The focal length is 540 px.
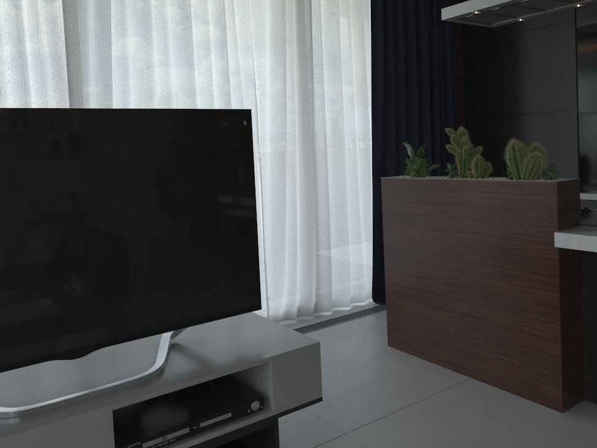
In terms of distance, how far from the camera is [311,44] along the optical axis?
138 inches

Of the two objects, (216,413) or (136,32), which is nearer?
(216,413)

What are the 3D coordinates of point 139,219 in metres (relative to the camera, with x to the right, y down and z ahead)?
(-0.49, -0.02, 1.66)

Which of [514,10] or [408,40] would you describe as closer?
[514,10]

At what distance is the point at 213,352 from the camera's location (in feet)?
5.86

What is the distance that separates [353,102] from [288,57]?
598 millimetres

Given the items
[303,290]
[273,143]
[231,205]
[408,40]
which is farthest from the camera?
[408,40]

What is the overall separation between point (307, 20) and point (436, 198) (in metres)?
1.57

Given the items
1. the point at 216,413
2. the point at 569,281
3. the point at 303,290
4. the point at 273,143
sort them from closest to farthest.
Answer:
1. the point at 216,413
2. the point at 569,281
3. the point at 273,143
4. the point at 303,290

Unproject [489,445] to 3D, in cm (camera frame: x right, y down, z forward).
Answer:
(72, 83, 211)

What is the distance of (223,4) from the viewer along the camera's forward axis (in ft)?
10.2

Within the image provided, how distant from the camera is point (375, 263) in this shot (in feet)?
13.0

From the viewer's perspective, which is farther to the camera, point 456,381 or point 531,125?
point 531,125

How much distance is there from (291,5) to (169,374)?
261 cm

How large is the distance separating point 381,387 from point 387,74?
2277mm

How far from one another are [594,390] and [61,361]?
212 cm

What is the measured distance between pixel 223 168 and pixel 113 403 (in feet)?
2.52

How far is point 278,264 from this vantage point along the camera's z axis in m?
3.54

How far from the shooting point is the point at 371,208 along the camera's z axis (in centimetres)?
393

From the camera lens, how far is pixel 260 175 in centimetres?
341

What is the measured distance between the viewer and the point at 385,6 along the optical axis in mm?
3836

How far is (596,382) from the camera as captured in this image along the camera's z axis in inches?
92.5

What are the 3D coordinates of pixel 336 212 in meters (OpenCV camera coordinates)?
(0.27, -0.08, 3.81)
